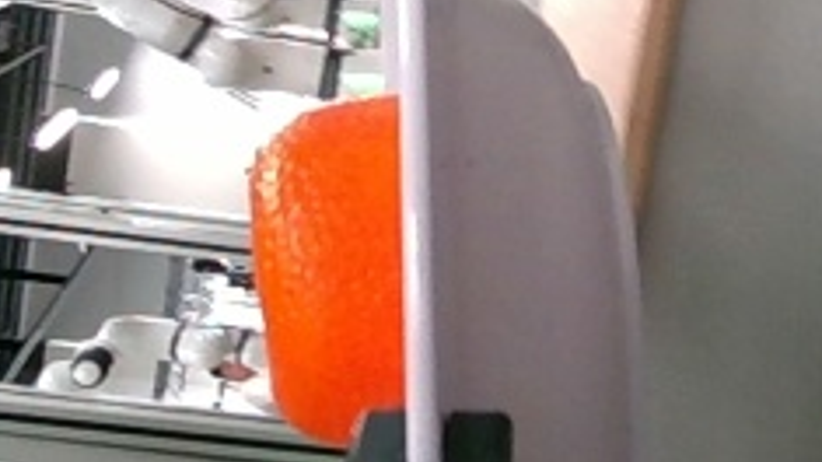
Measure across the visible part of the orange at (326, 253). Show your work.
Real size ≈ 5.6 cm
Opposite edges: (323, 107), (331, 443)
Size in the image = sqrt((331 - 323)^2 + (443 - 107)^2) = 336 px
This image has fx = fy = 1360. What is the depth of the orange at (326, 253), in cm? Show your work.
Distance = focal length * real size / size in the image = 1360 * 5.6 / 336 = 22.7 cm
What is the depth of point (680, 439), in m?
0.586
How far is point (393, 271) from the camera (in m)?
0.215
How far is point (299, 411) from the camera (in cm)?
22.3
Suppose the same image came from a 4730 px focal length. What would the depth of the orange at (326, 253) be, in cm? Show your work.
Distance = focal length * real size / size in the image = 4730 * 5.6 / 336 = 78.8 cm
